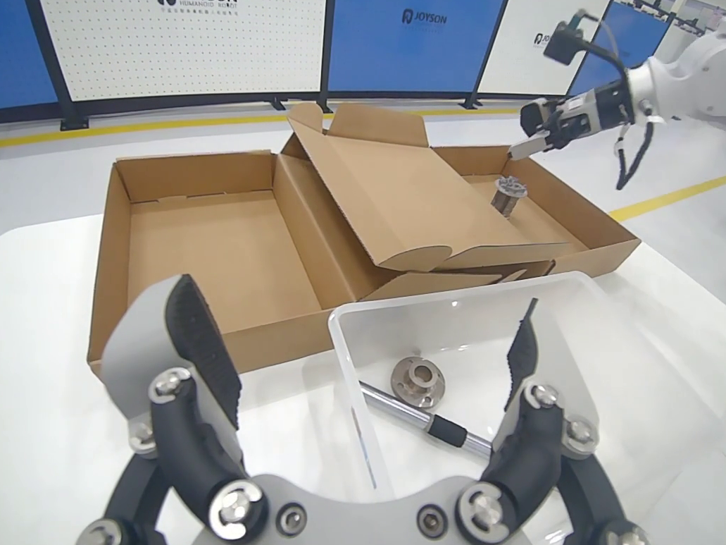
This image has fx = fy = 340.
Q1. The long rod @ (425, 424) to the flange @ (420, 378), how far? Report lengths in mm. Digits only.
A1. 45

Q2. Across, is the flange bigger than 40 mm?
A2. yes

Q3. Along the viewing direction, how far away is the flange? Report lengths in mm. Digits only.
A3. 347

